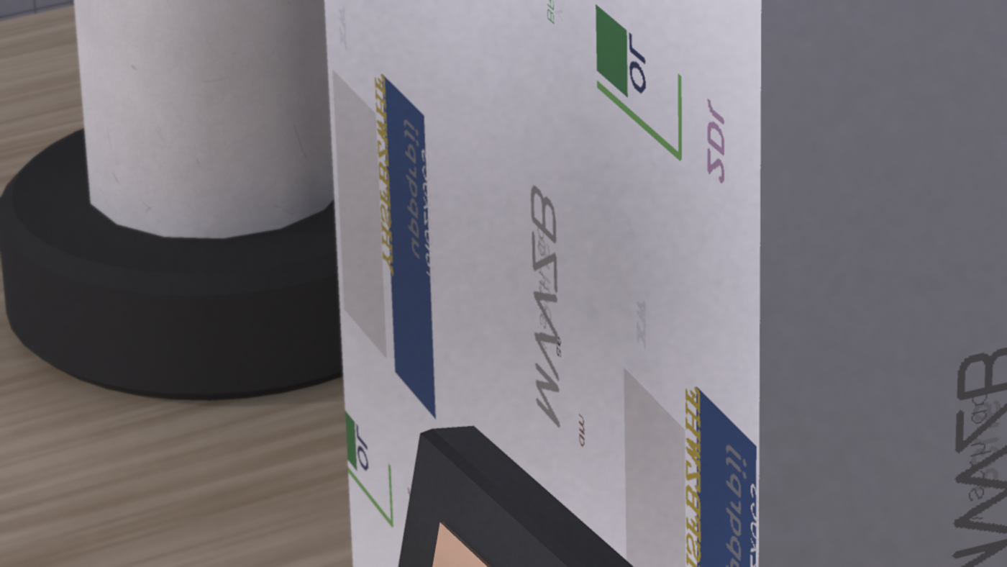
Point (513, 459) sits 67.8cm from the camera.
Point (723, 298) sits 57.4cm from the camera.
Point (918, 64) sits 55.6cm from the camera.
